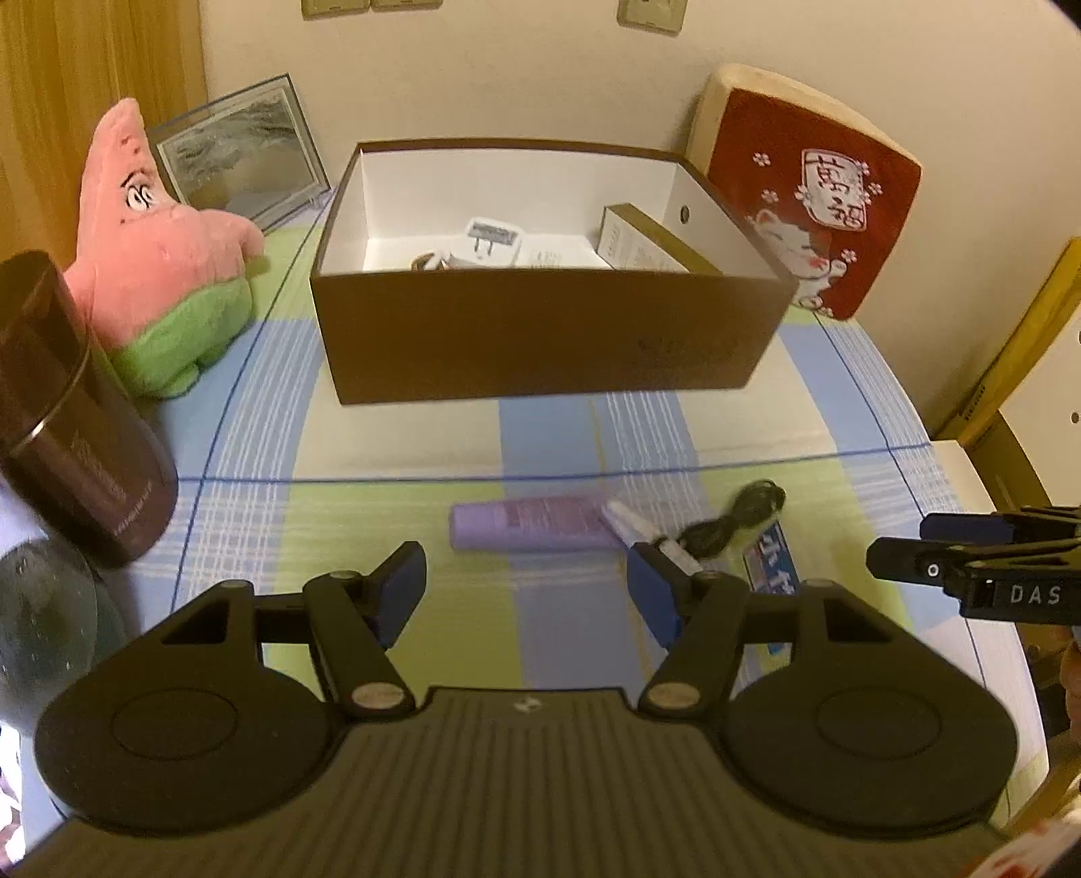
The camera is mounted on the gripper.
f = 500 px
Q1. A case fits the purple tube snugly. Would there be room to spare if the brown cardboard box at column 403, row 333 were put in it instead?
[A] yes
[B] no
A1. [B] no

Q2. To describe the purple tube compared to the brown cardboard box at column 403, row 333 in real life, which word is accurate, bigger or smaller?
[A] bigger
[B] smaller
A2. [B] smaller

